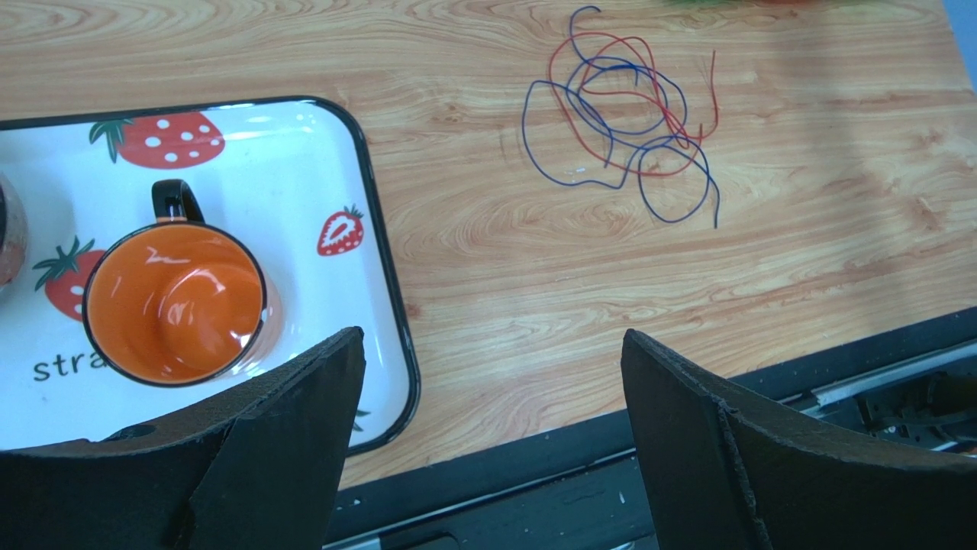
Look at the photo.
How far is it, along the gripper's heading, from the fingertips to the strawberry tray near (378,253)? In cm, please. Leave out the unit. 17.6
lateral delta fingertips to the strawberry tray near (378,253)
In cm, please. left 9.0
